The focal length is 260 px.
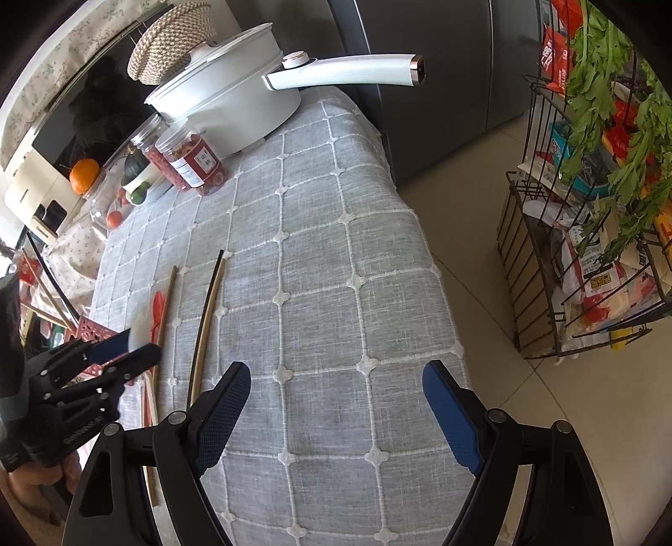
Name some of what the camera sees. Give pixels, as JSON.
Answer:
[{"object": "wire rack", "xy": [588, 252]}]

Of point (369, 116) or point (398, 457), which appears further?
point (369, 116)

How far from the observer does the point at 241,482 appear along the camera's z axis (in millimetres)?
176

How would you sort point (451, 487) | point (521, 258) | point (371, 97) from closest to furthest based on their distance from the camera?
point (451, 487)
point (521, 258)
point (371, 97)

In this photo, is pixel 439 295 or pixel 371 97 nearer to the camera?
pixel 439 295

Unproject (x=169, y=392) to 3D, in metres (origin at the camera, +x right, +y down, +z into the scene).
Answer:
(-0.190, 0.109, 0.234)

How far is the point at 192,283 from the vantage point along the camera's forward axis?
28.1 cm

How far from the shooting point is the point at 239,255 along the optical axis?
27.4 centimetres

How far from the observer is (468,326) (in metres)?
0.466

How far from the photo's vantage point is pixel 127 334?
6.69 inches

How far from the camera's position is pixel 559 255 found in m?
0.238

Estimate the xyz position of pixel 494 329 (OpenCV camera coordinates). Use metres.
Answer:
(0.314, 0.069, 0.450)

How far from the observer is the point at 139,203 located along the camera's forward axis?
1.080 feet

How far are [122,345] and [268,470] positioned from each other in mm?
167

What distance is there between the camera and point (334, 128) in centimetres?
31.1

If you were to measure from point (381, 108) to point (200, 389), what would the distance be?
524 millimetres

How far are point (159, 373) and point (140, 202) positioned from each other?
295 mm

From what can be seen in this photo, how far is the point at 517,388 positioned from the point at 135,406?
0.644m
